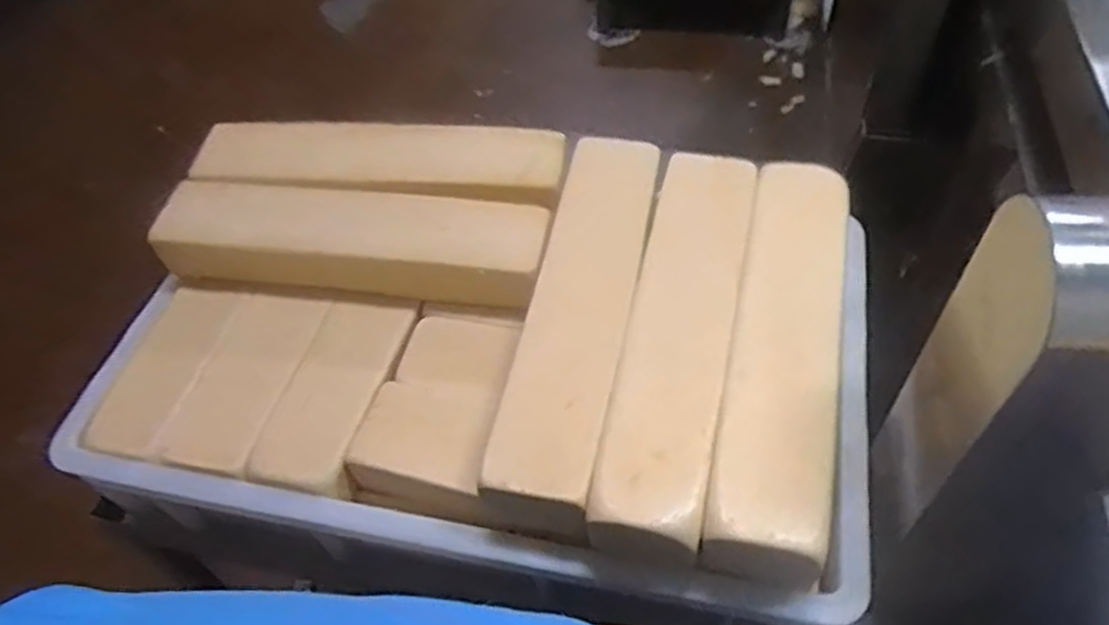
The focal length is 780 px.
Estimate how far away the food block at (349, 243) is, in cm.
72.2
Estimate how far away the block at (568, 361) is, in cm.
65.1
